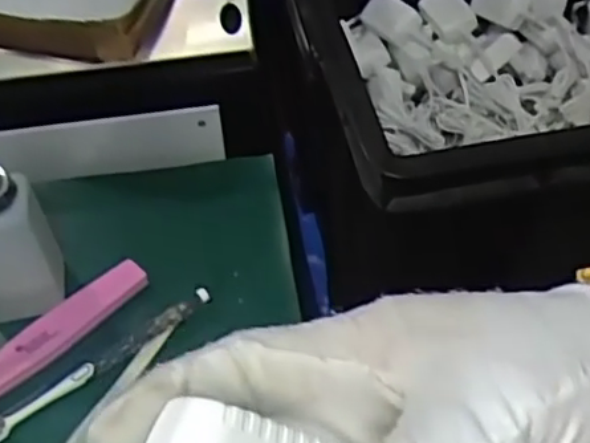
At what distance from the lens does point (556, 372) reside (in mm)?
202

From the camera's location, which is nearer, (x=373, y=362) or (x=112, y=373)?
(x=373, y=362)

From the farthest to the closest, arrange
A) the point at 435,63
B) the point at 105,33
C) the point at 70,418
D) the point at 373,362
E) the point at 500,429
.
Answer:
the point at 435,63
the point at 105,33
the point at 70,418
the point at 373,362
the point at 500,429

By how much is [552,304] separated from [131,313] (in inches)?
16.53

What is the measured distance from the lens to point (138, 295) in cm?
60.5

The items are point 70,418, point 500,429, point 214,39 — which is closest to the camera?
point 500,429

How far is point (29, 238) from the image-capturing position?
1.762 ft

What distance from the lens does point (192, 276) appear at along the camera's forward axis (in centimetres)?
60.5

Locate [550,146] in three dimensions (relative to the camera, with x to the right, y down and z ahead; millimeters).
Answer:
(156, -46, 487)

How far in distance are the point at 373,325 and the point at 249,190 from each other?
0.441 meters

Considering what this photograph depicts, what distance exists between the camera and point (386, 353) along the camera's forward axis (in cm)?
22.0

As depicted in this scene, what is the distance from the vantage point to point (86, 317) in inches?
23.21

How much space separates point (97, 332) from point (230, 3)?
0.311m

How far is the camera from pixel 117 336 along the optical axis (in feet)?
1.941

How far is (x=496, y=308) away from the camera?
227 mm

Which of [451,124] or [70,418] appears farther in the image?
[451,124]

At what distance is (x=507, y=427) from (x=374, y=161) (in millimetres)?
308

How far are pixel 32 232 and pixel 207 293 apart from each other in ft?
0.432

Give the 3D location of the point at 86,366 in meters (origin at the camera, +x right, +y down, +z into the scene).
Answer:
(-0.145, 0.101, 0.557)

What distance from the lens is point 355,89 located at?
49.7 cm

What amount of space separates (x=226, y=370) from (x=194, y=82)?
55.1 cm

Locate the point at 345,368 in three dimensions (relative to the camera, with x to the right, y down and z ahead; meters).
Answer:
(0.014, 0.040, 0.219)

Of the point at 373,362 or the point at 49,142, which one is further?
the point at 49,142
